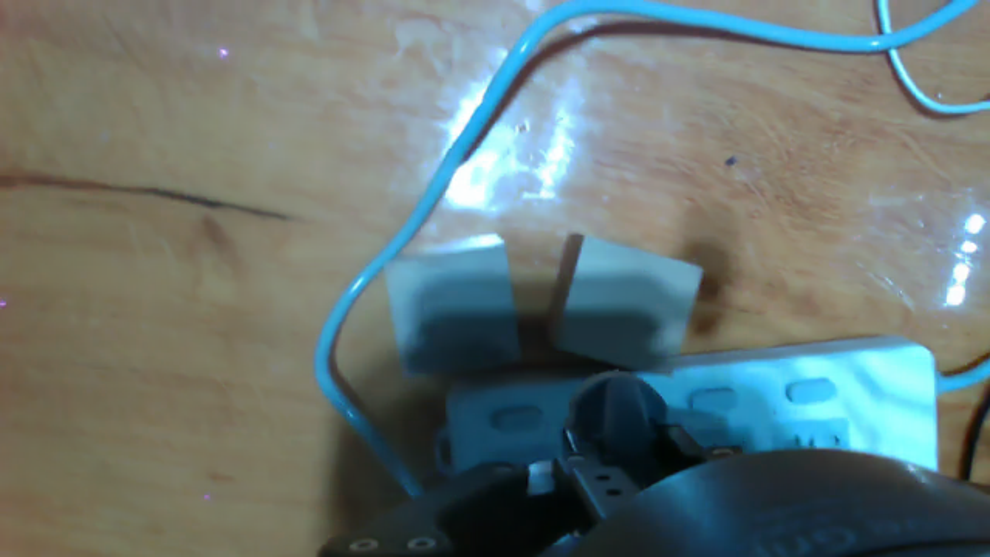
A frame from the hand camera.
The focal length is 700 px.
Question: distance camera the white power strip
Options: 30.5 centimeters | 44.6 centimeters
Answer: 30.5 centimeters

